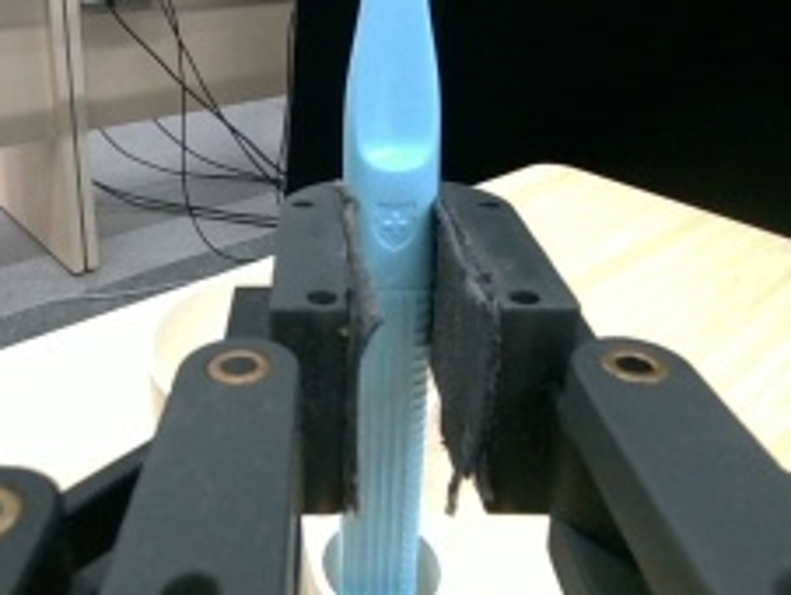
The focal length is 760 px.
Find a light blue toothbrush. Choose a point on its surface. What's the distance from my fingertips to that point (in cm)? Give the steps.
Where the fingertips would meet: pixel (394, 243), depth ≈ 11.4 cm
Light blue toothbrush: pixel (393, 141), depth ≈ 9.8 cm
Ahead = object depth − fingertip depth = 9.8 − 11.4 = -1.6 cm
Right of the fingertips ≈ -0.1 cm
Down from the fingertips ≈ -1.4 cm
Straight-line distance = √(ahead² + right² + down²) = √((-1.6)² + (-0.1)² + (-1.4)²) = 2.1 cm
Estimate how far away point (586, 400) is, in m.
0.07
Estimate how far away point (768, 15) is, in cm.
98.0
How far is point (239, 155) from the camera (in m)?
1.97
